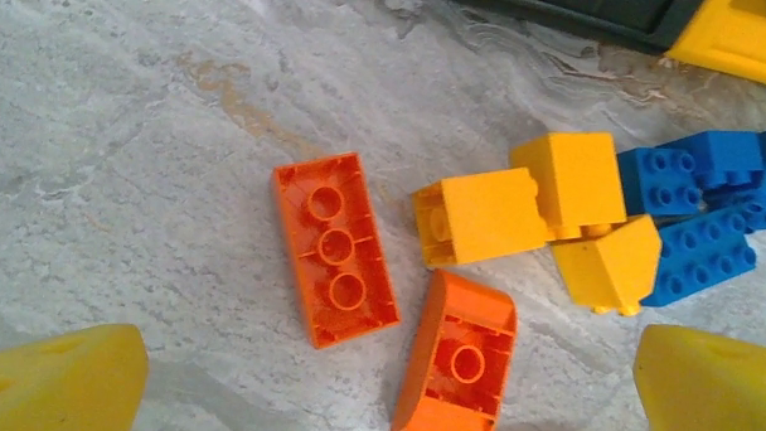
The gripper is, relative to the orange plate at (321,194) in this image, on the right.
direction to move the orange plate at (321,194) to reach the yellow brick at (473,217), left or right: right
